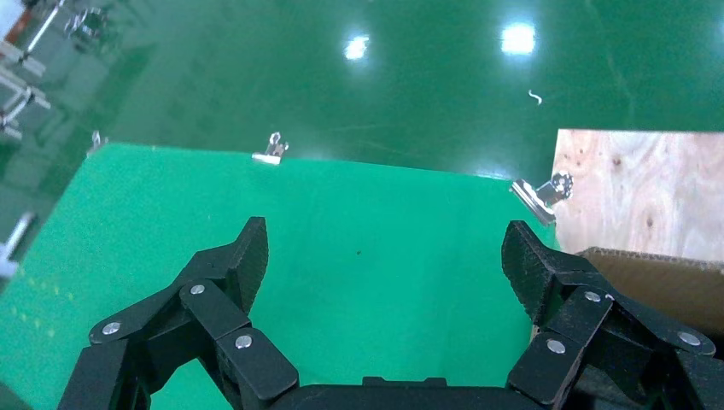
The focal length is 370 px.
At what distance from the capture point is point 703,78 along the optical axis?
477 mm

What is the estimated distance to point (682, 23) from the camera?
508 millimetres

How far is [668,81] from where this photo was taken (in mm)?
488

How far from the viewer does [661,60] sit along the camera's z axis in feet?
1.64

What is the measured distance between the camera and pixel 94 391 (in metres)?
0.07

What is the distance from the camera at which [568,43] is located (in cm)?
54.9

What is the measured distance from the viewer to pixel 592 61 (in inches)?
20.76

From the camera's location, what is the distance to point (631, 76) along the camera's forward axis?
50.5 cm

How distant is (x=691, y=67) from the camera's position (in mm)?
485
